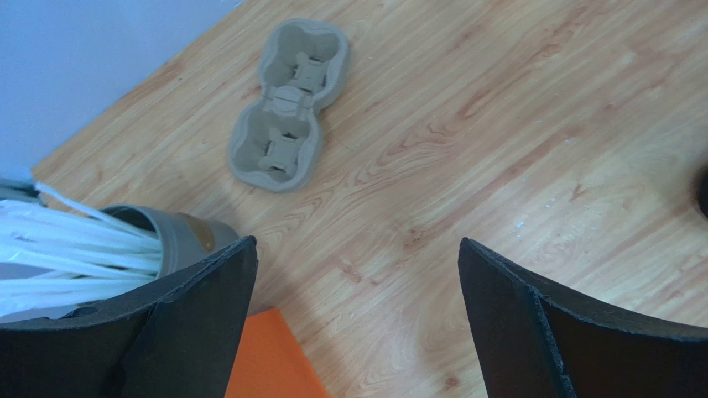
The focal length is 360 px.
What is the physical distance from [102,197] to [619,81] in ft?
2.33

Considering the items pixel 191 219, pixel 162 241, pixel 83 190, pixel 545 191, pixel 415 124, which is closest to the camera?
pixel 162 241

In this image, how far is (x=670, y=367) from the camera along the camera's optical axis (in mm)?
49

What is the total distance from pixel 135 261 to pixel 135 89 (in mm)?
312

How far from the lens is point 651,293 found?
38.8cm

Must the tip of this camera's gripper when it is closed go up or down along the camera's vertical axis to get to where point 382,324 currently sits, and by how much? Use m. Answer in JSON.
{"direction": "down", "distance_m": 0.127}

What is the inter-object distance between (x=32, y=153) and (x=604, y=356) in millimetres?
719

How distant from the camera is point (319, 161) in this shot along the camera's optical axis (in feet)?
1.56

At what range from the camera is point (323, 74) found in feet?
1.52

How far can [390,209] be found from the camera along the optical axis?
0.45m

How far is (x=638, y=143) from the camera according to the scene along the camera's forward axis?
1.354 feet

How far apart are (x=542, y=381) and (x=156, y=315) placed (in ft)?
0.28

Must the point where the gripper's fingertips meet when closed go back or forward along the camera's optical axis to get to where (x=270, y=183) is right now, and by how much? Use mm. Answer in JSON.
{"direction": "forward", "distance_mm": 263}

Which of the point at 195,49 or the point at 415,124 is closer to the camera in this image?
the point at 415,124

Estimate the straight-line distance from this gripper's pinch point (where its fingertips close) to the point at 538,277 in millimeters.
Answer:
70

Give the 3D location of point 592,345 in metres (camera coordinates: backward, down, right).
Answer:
(-0.064, 0.026, 0.042)

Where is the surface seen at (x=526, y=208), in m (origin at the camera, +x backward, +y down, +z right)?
(-0.423, 0.007, 0.198)

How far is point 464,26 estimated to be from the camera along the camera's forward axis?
18.50 inches

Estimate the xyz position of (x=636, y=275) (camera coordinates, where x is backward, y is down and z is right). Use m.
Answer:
(-0.393, 0.080, 0.307)

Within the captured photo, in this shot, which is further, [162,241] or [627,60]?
[627,60]

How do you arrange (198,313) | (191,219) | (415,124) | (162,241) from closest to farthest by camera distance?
(198,313) → (162,241) → (191,219) → (415,124)

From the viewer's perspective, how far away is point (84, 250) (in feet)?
1.09

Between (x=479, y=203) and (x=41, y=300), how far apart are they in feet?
1.44

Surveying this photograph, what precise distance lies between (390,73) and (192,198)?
1.050 ft

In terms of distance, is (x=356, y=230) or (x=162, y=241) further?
(x=356, y=230)

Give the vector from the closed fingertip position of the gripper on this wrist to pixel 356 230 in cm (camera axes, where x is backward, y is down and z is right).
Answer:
(-30.3, 1.6, -0.3)

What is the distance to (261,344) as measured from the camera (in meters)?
0.37
